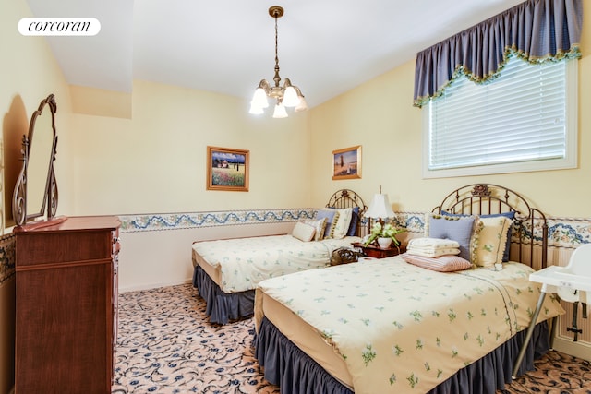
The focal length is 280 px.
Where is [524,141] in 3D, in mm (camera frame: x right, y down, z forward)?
(1992, -481, 2395)

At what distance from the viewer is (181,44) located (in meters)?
2.89

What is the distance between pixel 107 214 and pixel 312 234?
2.62m

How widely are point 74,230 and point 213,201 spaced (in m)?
2.68

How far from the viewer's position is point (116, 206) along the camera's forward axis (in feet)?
11.7

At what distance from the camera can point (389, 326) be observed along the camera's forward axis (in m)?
1.33

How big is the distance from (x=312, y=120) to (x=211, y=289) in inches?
135

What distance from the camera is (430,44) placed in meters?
2.97

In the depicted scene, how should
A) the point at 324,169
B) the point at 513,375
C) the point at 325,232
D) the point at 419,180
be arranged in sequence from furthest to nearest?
the point at 324,169 → the point at 325,232 → the point at 419,180 → the point at 513,375

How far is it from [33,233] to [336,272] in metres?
1.88

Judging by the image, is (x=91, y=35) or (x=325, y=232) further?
(x=325, y=232)

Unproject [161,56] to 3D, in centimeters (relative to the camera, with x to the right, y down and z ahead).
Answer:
(-152, -159, 312)

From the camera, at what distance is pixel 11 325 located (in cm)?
154

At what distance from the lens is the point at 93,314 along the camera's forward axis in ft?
5.11

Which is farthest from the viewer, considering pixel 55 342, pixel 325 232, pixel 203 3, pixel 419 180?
pixel 325 232

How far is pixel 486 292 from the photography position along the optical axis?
179 centimetres

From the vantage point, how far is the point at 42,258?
147cm

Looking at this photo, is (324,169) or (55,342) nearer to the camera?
(55,342)

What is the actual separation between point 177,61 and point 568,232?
13.5 ft

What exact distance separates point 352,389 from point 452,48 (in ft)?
10.3

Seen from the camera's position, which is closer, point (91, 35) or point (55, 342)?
point (55, 342)

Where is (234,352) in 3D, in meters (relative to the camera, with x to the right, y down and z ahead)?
(-0.50, 1.27, 2.25)

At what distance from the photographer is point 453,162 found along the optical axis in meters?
2.95
